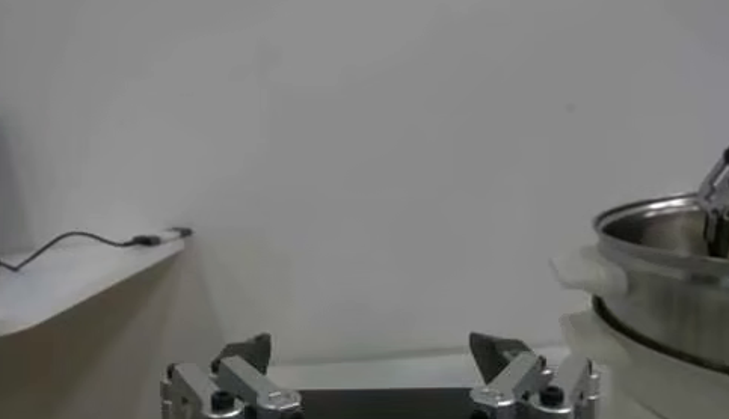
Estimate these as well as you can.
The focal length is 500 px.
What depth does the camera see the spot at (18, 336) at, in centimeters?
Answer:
77.5 cm
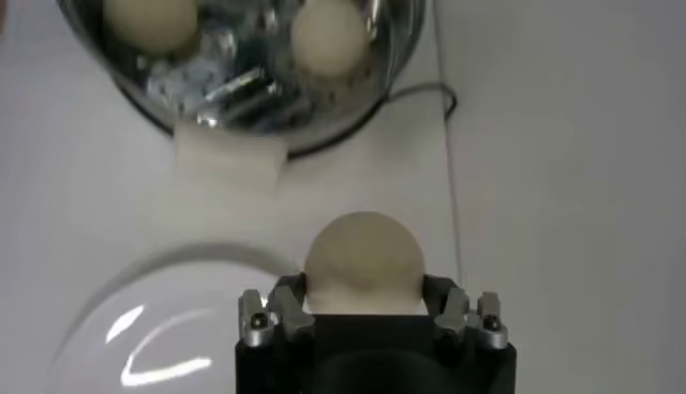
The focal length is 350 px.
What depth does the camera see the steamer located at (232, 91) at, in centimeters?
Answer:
34.0 cm
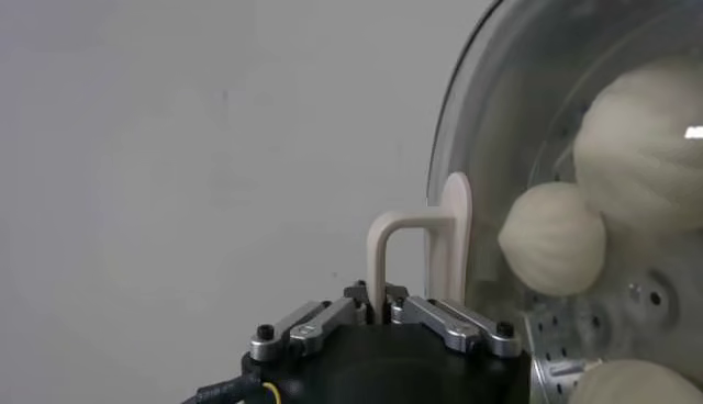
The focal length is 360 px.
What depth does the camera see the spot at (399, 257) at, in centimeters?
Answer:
47.8 cm
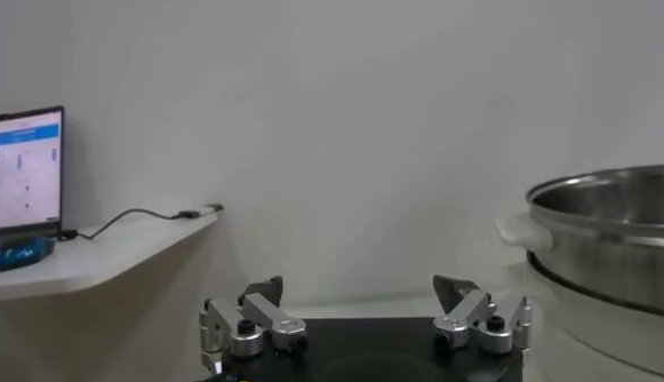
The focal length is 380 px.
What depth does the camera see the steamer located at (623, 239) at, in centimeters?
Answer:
29.2 cm
